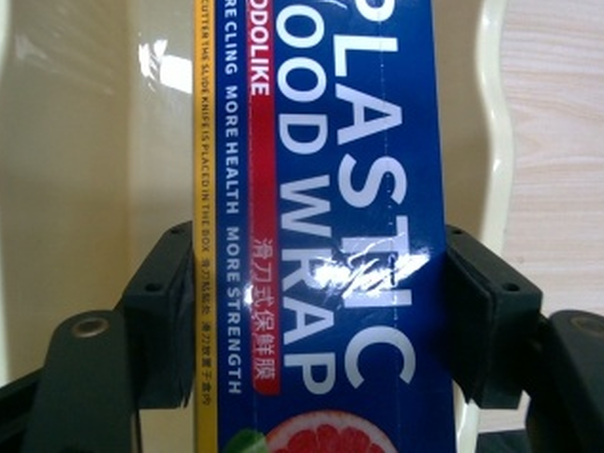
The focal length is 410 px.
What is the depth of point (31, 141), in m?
0.134
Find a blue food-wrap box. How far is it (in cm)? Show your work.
Location: (322, 374)
Endpoints: (195, 224), (442, 224)
Size in the image = 442 - 195 = 247 px
Real size ≈ 5.6 cm
Distance from the camera = focal length * real size / size in the image = 410 * 5.6 / 247 = 9.3 cm
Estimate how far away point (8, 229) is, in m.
0.122
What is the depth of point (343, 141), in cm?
9.3
